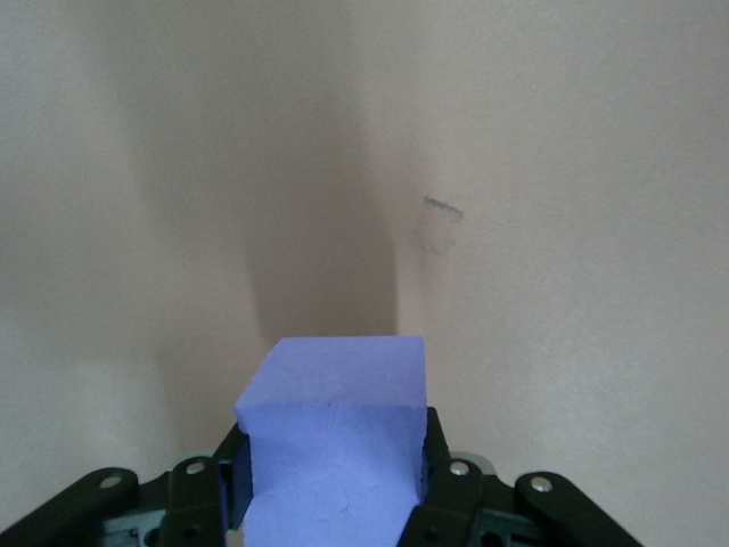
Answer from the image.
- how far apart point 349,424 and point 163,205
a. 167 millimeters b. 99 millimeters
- a
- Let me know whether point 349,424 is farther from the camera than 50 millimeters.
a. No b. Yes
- b
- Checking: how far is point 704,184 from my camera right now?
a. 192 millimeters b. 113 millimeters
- a
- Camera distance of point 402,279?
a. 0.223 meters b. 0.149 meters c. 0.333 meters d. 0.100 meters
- a
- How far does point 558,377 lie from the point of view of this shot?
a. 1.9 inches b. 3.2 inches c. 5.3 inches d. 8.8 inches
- d
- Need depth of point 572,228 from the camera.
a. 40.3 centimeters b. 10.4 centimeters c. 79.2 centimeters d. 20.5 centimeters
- d
